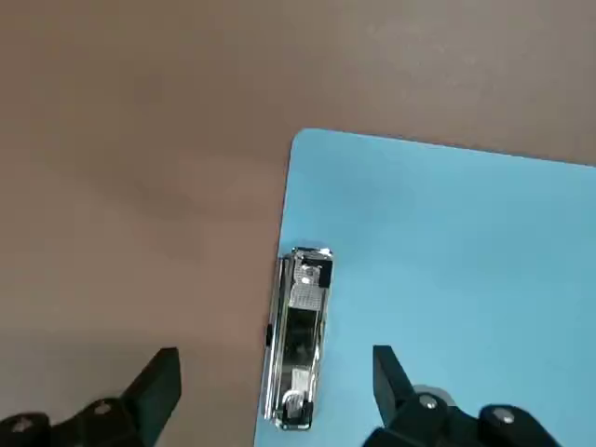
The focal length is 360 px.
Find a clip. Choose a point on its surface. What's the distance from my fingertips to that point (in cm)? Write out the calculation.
Where the fingertips would meet: at (279, 351), depth ~ 15.6 cm
Clip: at (301, 338), depth ~ 19.1 cm
Ahead = object depth - fingertip depth = 19.1 - 15.6 = 3.5 cm
Right of the fingertips ~ 1.0 cm
Down from the fingertips ~ 0.6 cm
Distance = sqrt(ahead**2 + right**2 + down**2) = sqrt(3.5**2 + 1.0**2 + 0.6**2) = 3.7 cm
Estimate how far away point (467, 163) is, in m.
0.189
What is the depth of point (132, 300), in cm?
19.5
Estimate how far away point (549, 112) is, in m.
0.182
